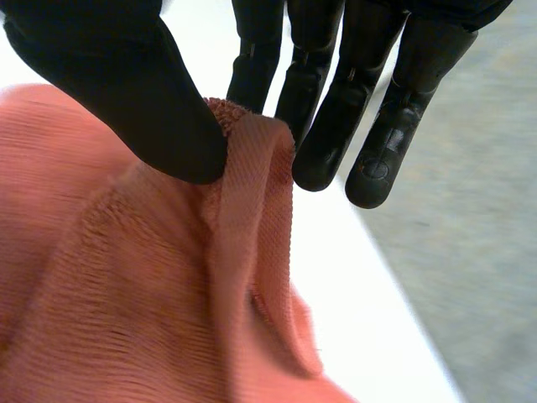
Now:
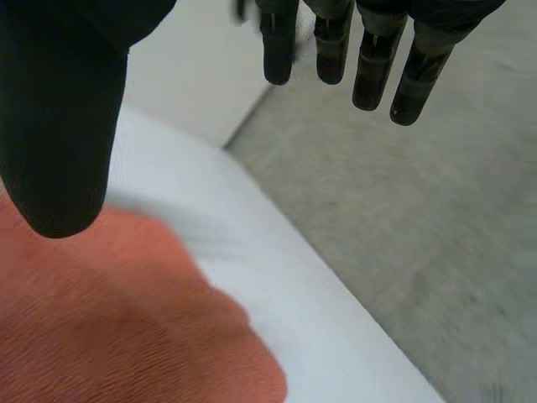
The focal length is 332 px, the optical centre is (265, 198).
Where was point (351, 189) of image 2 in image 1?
[451, 214]
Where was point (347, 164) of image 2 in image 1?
[453, 185]
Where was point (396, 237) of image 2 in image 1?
[496, 281]
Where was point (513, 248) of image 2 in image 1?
out of view
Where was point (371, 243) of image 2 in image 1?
[461, 279]
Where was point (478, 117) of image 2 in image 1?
out of view
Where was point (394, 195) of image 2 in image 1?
[506, 233]
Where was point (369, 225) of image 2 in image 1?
[464, 259]
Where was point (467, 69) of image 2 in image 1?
out of view
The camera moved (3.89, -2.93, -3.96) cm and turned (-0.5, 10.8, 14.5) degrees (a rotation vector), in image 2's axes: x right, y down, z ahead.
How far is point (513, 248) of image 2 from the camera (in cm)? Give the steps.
Match in image 1: out of view, so can't triangulate
Depth by eye ~ 52.3 cm
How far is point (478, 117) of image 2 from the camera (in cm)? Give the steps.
Match in image 1: out of view, so can't triangulate
Depth by eye ~ 58.7 cm
